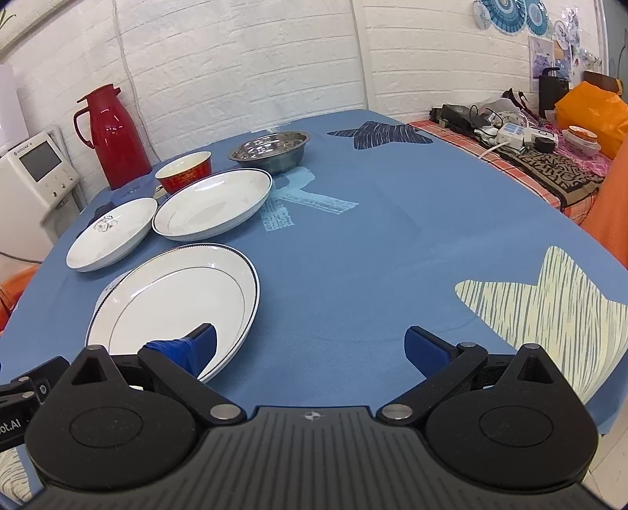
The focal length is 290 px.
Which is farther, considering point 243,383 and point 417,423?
point 243,383

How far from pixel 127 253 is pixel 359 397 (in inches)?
13.95

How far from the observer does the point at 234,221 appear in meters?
0.325

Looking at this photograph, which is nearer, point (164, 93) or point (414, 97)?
point (164, 93)

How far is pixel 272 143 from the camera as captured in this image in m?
0.511

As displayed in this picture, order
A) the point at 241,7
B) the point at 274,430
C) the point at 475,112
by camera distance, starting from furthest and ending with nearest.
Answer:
the point at 475,112 → the point at 241,7 → the point at 274,430

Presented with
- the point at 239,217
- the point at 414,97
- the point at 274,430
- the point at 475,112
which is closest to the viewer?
the point at 274,430

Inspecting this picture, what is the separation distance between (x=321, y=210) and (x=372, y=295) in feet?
0.500

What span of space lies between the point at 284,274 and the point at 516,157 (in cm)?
68.9

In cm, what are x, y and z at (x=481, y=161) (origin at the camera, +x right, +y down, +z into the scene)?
(27.4, -15.3, 40.7)

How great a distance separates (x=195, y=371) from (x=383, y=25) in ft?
3.231

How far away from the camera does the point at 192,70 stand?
65.0cm

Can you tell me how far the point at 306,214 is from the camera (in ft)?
1.170

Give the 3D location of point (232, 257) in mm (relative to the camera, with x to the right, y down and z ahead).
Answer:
(-76, 2, 268)

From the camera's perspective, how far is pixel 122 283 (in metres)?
0.260

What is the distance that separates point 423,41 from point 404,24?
91 millimetres

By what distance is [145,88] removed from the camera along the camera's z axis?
0.634 m

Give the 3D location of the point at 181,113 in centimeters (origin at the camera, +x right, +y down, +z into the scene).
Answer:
(-38.1, -40.8, 71.3)

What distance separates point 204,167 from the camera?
459 millimetres

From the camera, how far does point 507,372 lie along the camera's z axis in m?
0.064

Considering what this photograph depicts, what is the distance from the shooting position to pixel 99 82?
571 millimetres

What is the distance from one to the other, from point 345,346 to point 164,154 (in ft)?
2.694

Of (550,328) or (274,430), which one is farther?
(550,328)
